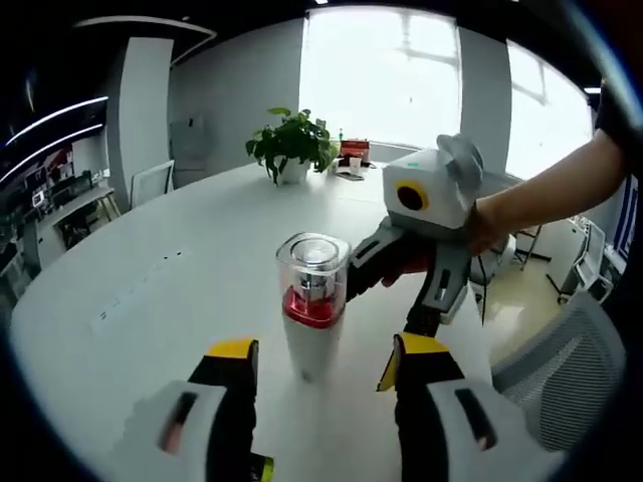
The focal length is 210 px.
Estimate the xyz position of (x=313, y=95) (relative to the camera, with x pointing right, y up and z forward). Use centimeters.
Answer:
(-13.1, 164.5, 201.3)

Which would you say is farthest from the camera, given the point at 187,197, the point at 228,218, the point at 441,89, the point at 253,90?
the point at 253,90

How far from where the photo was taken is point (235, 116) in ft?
7.43

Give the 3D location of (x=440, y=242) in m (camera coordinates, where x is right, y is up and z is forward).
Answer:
(0.098, -0.002, 0.162)

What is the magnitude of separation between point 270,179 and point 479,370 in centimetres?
103.9

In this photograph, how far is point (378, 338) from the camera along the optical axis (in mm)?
249

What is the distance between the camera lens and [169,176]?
1.01m

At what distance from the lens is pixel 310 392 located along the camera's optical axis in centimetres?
18.4

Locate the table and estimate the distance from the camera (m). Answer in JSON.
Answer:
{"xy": [151, 271], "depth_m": 0.327}

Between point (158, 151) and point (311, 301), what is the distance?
9.844 feet

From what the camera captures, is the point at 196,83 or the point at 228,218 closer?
the point at 228,218

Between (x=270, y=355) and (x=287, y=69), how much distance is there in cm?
272.8

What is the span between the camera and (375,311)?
29.2 centimetres

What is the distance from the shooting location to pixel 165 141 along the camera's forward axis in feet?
6.37

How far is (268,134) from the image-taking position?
75.8 centimetres

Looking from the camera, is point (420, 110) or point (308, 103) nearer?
point (420, 110)

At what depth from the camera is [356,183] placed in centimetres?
96.1

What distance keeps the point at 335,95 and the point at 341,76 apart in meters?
0.25
